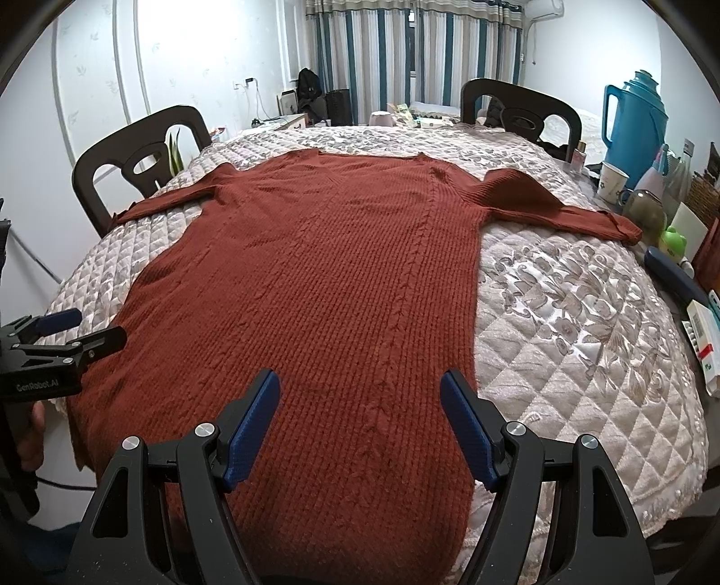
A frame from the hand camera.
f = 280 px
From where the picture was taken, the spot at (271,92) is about 93.9 inches away.
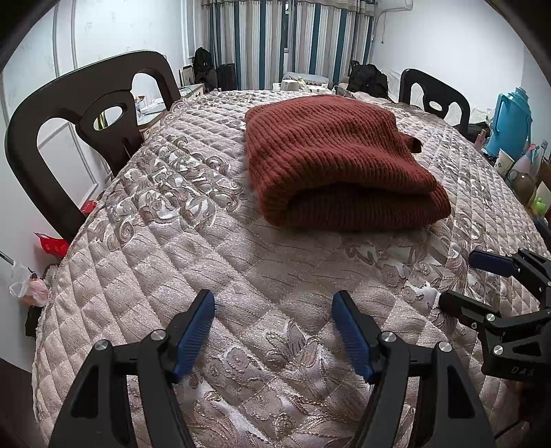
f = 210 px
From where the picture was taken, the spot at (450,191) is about 8.4 inches away.
